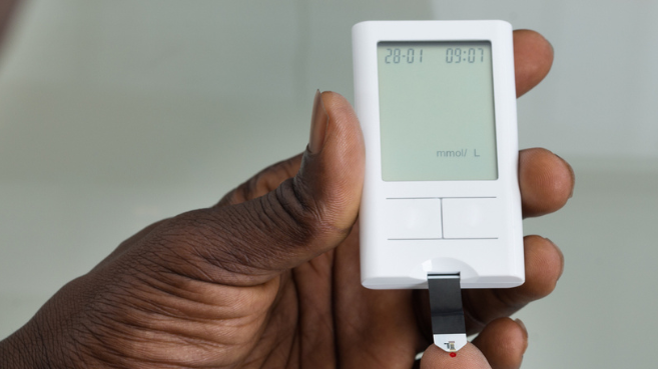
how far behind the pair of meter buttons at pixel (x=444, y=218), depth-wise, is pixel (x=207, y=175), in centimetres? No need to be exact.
18
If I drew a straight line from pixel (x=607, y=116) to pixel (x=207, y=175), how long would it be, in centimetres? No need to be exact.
20
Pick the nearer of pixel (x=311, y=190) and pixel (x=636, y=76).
pixel (x=311, y=190)
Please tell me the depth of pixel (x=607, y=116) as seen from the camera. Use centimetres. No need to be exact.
57
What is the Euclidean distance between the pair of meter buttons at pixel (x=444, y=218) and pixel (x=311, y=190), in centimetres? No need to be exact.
5
